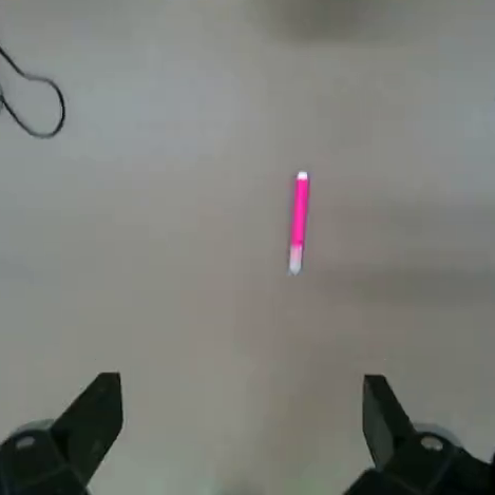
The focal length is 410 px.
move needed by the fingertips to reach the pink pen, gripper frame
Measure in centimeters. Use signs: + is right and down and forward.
[4.7, -6.8, 40.2]
